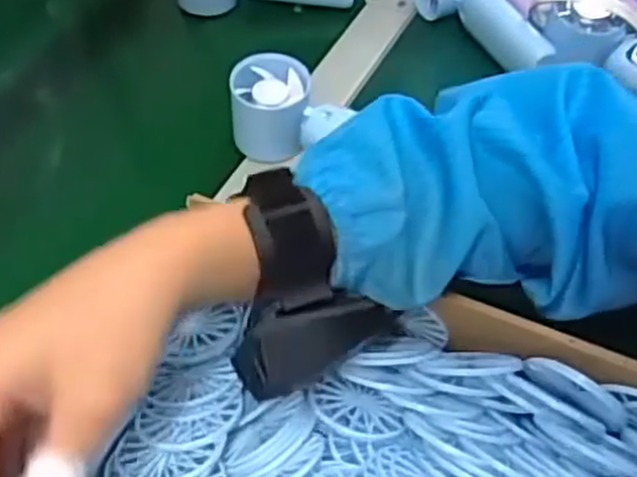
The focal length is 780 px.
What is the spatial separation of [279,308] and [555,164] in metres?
0.143

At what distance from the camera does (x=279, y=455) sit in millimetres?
354

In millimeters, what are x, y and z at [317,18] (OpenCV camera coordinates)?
(0, -193, 682)

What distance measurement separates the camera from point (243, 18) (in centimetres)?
68.4

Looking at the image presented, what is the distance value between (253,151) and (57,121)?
21.33 inches

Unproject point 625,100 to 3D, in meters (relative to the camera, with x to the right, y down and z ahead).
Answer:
(0.144, -0.065, 0.366)

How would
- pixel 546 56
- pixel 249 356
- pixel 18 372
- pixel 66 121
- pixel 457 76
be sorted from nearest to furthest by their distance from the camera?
pixel 18 372, pixel 249 356, pixel 546 56, pixel 457 76, pixel 66 121

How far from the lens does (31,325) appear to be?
28.6cm

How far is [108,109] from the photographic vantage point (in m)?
1.011

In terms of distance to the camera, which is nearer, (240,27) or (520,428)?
(520,428)

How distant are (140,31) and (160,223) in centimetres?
68.4

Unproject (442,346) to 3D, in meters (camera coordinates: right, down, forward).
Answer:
(0.065, 0.057, 0.409)

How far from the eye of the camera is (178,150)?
1.049m

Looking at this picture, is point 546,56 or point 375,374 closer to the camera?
point 375,374

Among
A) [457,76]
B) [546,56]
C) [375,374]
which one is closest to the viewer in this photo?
[375,374]

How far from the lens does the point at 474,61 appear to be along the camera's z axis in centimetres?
62.8

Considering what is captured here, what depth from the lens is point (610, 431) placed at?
357 millimetres

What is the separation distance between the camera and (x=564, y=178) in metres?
0.360

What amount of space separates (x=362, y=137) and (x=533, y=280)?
0.380ft

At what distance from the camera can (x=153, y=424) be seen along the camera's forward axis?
14.45 inches

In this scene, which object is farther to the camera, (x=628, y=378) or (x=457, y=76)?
(x=457, y=76)

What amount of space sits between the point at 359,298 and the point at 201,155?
2.398 feet

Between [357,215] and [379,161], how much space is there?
28 mm
